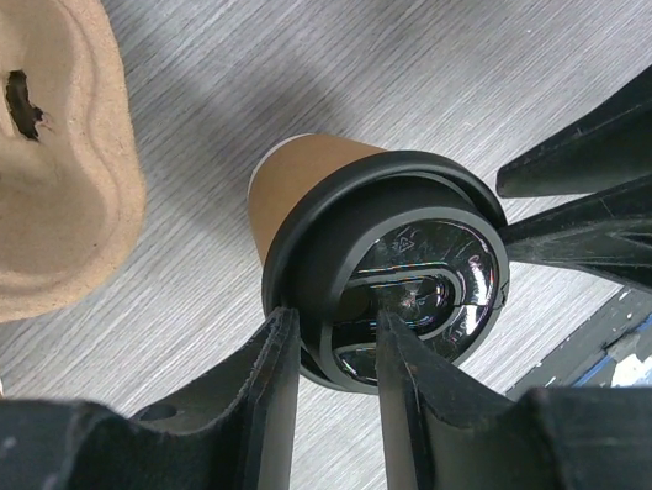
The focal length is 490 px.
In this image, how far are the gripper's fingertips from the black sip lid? 1.3 inches
